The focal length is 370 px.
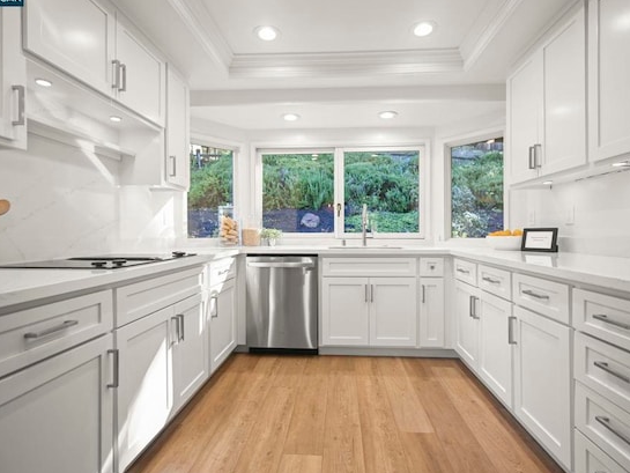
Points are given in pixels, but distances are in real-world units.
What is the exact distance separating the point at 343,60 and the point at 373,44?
26 cm

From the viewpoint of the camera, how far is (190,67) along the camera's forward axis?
2.75m

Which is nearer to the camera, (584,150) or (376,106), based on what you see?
(584,150)

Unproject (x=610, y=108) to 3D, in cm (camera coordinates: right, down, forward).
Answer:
(135, -58, 167)

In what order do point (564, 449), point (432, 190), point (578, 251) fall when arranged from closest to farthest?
1. point (564, 449)
2. point (578, 251)
3. point (432, 190)

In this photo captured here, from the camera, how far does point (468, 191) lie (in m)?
3.67

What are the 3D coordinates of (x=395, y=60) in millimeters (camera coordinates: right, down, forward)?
(620, -1344, 2837)

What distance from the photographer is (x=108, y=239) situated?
7.75 ft

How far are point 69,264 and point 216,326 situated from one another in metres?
1.24

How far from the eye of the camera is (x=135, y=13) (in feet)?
6.74

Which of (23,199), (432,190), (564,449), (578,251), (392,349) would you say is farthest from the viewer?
(432,190)

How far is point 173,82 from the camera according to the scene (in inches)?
103

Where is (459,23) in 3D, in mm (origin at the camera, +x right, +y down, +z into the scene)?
(950, -1397, 2428)

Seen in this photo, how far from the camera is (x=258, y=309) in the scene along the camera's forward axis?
3246mm

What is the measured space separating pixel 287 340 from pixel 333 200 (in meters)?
1.60

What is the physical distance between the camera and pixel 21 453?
1044 mm

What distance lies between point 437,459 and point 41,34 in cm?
243

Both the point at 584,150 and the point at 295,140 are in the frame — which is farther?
the point at 295,140

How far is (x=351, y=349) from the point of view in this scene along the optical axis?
321 centimetres

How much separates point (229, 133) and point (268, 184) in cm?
66

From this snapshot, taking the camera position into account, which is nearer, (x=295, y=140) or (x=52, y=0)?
(x=52, y=0)

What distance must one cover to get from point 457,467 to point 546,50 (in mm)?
2317

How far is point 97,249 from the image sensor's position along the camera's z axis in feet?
7.41
